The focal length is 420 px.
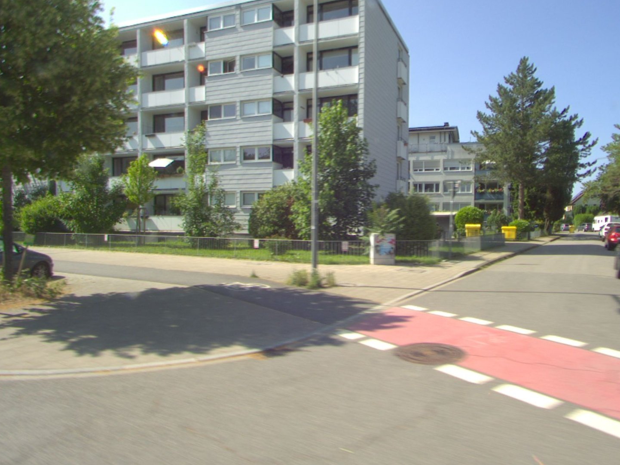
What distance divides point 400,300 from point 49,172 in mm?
8341

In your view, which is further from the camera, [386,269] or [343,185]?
[343,185]

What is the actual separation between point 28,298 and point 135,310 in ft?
7.86

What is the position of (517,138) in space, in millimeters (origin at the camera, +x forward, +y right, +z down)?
(40433, 20666, -9036)

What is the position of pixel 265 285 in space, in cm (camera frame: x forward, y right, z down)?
(1000, -103, 120)

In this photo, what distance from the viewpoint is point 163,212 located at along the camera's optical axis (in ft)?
100

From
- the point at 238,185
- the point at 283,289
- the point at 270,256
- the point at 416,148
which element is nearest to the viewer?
the point at 283,289

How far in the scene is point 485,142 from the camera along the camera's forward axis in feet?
148

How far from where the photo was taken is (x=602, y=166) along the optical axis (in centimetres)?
3790

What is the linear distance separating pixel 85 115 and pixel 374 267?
28.2ft

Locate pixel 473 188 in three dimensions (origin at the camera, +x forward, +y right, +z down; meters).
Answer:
(53.11, 21.25, -5.54)

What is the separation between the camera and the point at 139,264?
1447 cm

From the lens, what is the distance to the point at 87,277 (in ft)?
38.1

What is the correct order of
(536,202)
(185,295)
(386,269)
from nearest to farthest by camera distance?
(185,295) < (386,269) < (536,202)

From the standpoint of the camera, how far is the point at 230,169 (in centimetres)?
2668

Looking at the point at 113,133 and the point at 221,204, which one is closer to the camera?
the point at 113,133

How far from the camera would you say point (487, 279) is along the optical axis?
1130cm

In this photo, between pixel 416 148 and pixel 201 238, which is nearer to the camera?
pixel 201 238

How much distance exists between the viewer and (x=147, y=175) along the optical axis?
23872 mm

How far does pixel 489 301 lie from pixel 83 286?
8.72 metres

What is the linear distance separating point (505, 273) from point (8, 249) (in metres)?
12.6

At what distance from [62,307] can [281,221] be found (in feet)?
45.1

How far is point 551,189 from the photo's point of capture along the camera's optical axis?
47728 mm
